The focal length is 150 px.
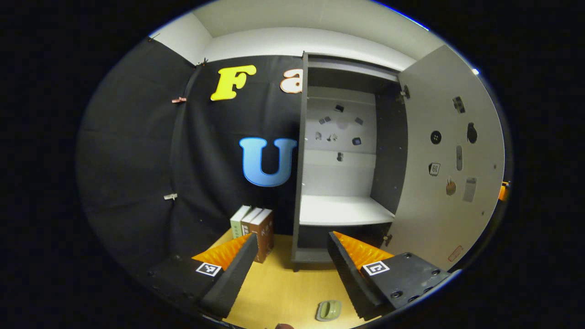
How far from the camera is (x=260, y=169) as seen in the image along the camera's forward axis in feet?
2.731

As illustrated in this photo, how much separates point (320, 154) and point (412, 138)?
0.431m

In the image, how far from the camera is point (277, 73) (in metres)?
0.754

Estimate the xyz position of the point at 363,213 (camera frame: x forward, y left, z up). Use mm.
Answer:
(470, -264, -200)

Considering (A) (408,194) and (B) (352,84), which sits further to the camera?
(B) (352,84)

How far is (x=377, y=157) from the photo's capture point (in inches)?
25.02

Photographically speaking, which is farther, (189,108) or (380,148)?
(189,108)

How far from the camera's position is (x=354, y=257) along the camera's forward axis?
8.8cm

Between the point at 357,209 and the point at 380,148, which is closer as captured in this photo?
the point at 357,209

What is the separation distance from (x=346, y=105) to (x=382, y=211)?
58.5 centimetres

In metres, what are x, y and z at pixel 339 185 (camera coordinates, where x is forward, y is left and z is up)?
(0.702, -0.239, -0.110)

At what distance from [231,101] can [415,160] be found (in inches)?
38.81

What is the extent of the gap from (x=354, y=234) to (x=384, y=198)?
0.245 metres

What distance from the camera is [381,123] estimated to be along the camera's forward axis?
0.581 m

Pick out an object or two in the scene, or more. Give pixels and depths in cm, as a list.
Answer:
- grey cabinet (343, 182): 70.0 cm

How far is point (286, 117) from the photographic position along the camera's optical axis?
795 mm

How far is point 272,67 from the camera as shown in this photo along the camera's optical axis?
747mm

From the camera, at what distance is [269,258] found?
22.85 inches
